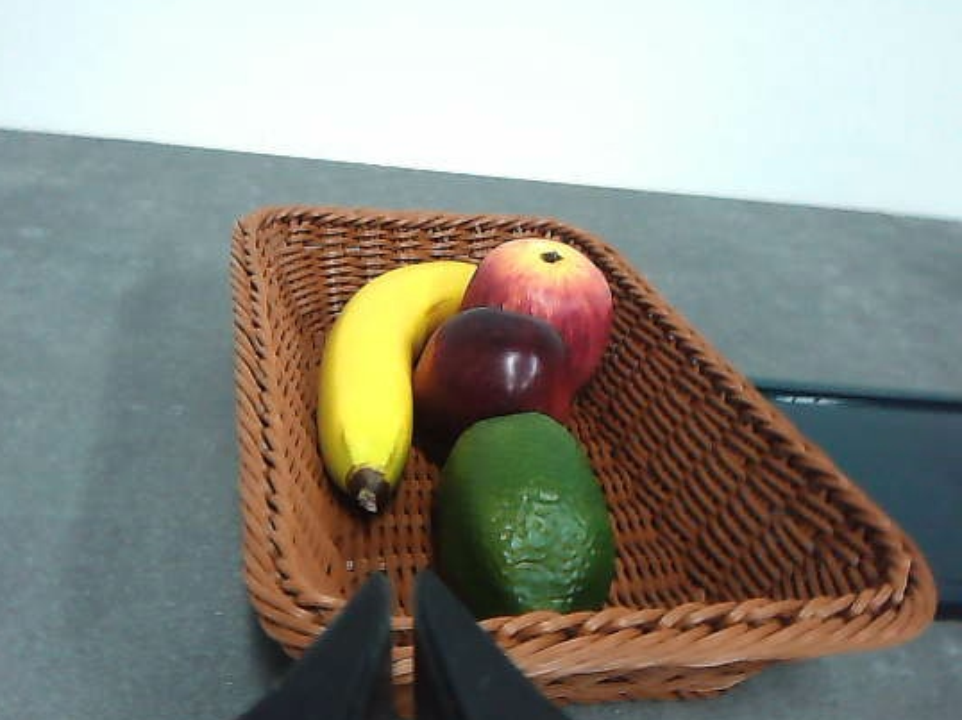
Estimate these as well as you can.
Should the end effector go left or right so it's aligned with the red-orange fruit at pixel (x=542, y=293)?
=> My answer: right.
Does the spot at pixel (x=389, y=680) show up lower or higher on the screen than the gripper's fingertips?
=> In the picture, the spot at pixel (x=389, y=680) appears lower than the gripper's fingertips.
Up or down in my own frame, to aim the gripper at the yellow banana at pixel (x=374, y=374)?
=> It's down in the gripper's frame.
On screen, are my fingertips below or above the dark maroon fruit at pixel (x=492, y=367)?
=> The fingertips appear below the dark maroon fruit at pixel (x=492, y=367) in the 2D image.
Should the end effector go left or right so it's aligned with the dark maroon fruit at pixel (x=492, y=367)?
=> My answer: right.
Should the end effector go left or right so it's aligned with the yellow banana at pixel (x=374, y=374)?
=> My answer: left.
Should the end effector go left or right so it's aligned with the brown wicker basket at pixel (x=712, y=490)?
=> My answer: right.
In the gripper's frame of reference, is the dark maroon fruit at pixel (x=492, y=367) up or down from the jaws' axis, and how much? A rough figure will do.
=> Go 3cm down.
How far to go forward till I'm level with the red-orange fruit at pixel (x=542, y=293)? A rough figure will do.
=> 24cm along the approach axis.
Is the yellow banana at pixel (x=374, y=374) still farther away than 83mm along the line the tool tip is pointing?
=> Yes
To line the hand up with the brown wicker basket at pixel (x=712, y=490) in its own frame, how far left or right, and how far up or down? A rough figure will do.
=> It's 12cm to the right and 7cm down.
